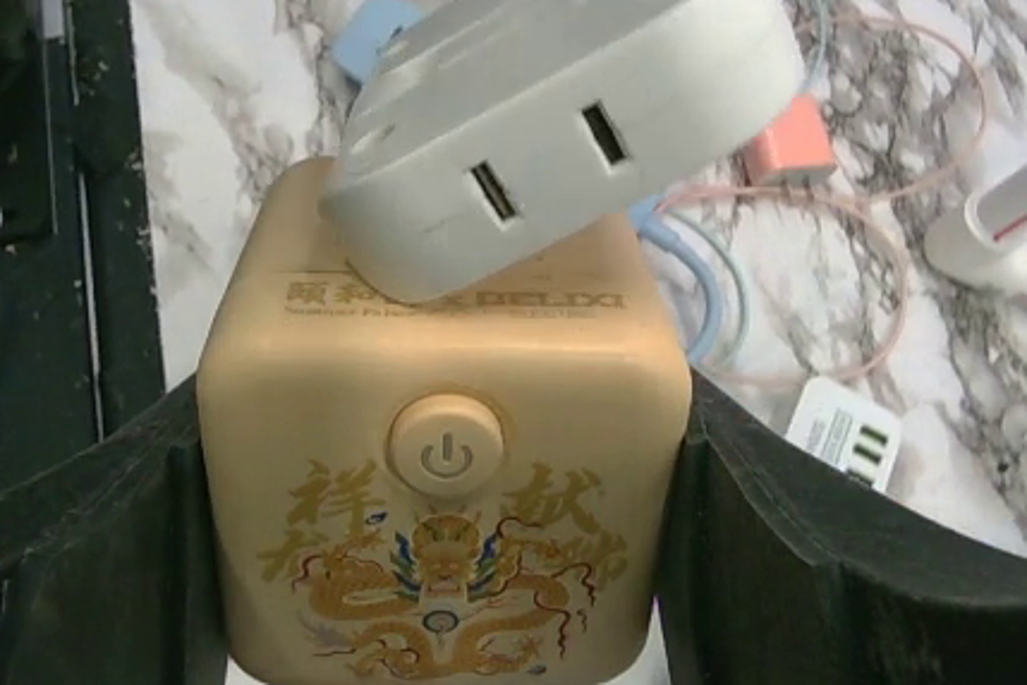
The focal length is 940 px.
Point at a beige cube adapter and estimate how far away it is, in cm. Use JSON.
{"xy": [441, 477], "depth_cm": 10.6}
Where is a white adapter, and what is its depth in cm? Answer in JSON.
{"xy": [626, 53], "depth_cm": 9.0}
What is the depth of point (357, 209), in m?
0.100
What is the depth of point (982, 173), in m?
0.519
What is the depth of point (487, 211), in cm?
9.8
